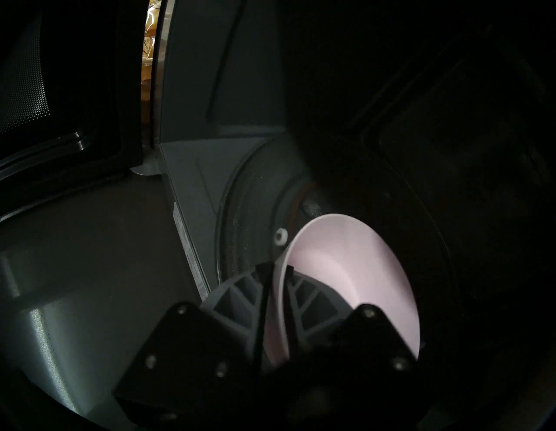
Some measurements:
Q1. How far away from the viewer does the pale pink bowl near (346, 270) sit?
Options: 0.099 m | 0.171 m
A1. 0.171 m

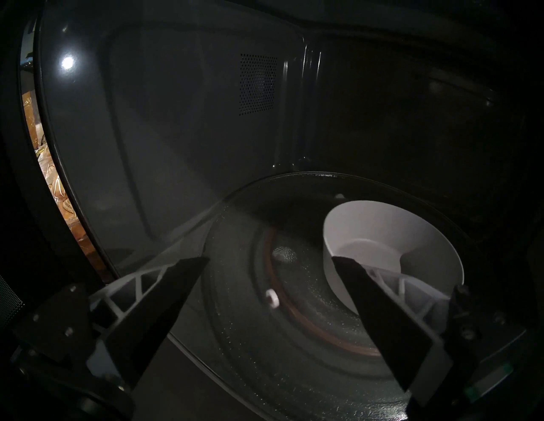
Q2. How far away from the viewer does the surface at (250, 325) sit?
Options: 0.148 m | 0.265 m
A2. 0.148 m

